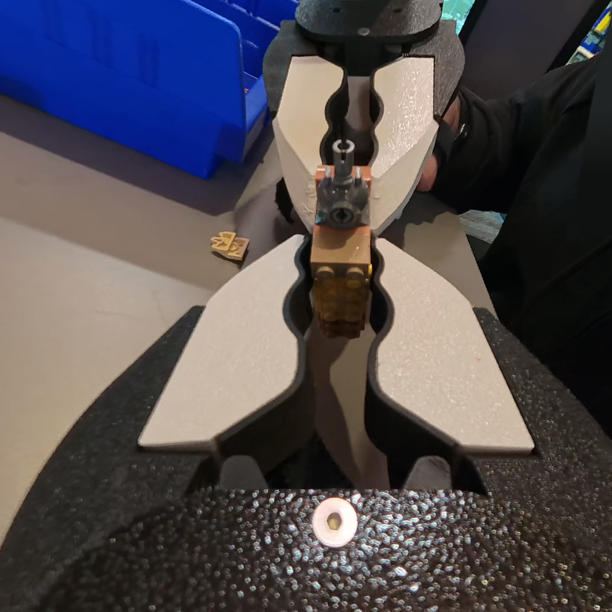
(1) Depth check: is pixel <392, 294> in front of pixel <609, 446> from the camera's point of view?
Solution: No
(2) What depth would a depth sensor at the camera report for pixel <283, 305>?
Solution: 9.4 cm
(3) How far away does pixel <222, 331> sit from the point where this was shot?
Solution: 8.8 cm
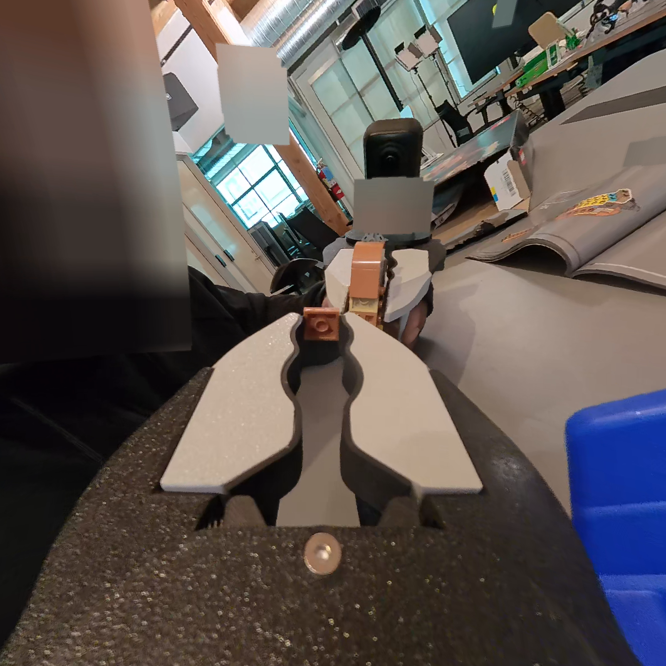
(4) Depth check: is pixel <291, 235> in front of pixel <611, 140> from the camera's point of view?
Solution: No
(5) What depth would a depth sensor at the camera report for pixel <547, 525>?
Solution: 5.8 cm
(6) How far away does pixel <223, 413> sit from the point where this was shot?
Solution: 7.8 cm
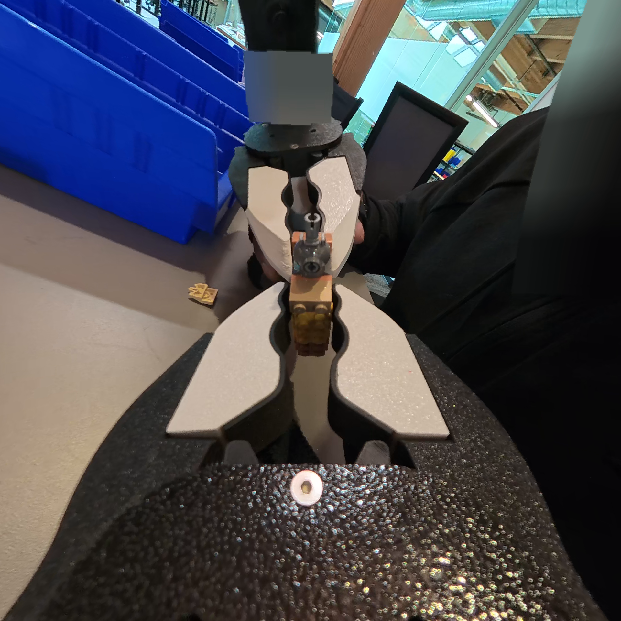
(7) Depth check: is pixel <87, 297> in front of pixel <277, 378> from the camera's point of view?
Solution: No
(8) What depth would a depth sensor at the camera report for pixel <27, 618>?
Solution: 3.8 cm
(9) How far away does pixel <608, 354> sit from the point where this was shot?
Solution: 15.8 cm
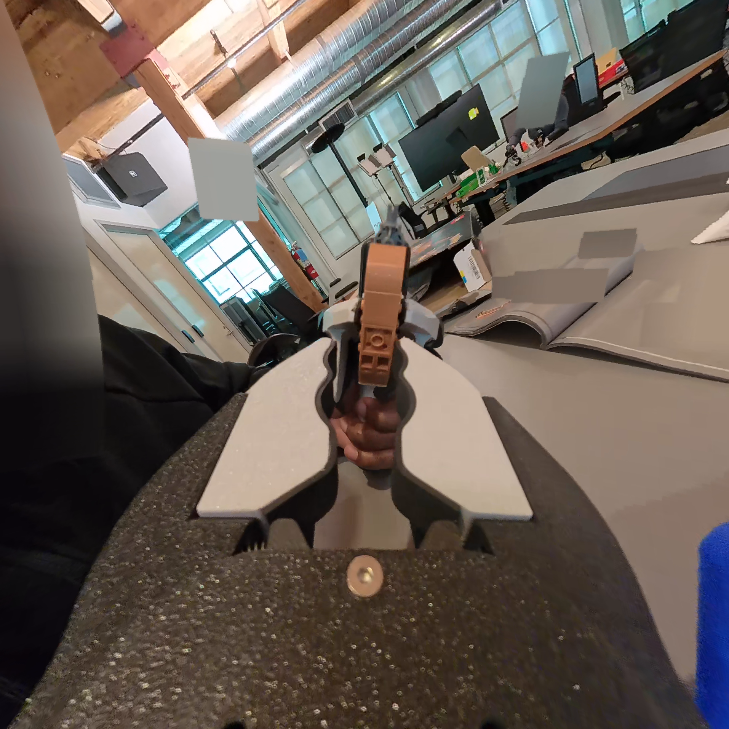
(10) Depth check: is pixel <207, 63> in front of pixel <318, 109> from the camera's point of view?
Solution: Yes
(11) What depth would a depth sensor at the camera report for pixel <432, 206>?
Solution: 427.0 cm
(12) How far away does pixel <346, 59> sit from the point where this was shot?
Solution: 396.8 cm
